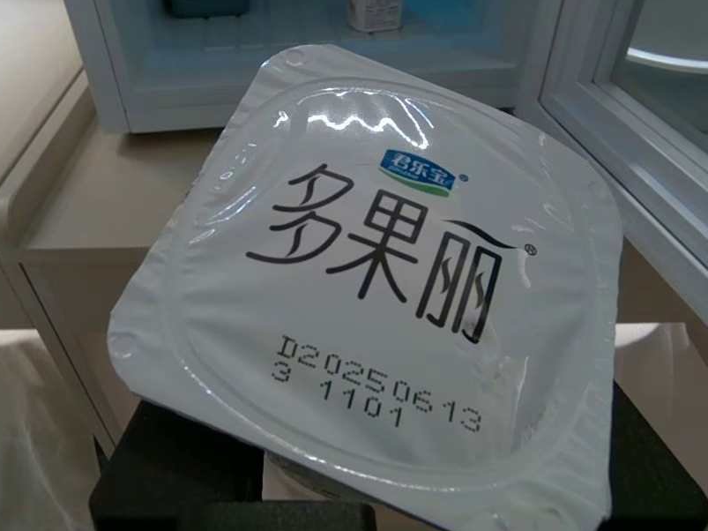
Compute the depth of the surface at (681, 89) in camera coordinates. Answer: 49 centimeters
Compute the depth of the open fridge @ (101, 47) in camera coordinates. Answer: 41 centimeters
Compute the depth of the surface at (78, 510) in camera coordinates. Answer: 71 centimeters
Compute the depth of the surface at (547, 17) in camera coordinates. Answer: 42 centimeters
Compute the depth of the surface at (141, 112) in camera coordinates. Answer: 45 centimeters
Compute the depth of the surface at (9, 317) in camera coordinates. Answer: 44 centimeters
